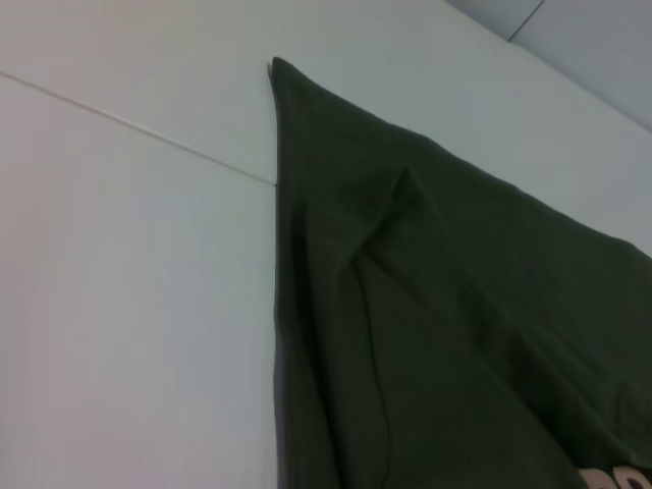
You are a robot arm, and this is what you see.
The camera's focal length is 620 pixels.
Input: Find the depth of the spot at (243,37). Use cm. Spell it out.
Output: Forty-six centimetres.
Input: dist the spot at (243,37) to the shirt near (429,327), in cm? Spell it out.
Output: Twenty-six centimetres.
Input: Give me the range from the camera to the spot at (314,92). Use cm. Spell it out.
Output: Forty-five centimetres.
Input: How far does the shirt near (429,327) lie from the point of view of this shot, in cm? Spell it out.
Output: Thirty-four centimetres.
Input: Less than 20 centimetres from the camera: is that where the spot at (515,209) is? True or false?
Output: False.
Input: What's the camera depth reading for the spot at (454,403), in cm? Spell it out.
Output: Thirty-one centimetres.
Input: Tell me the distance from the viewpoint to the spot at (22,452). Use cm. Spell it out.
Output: Eighteen centimetres.
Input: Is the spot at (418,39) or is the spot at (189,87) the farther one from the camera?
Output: The spot at (418,39).
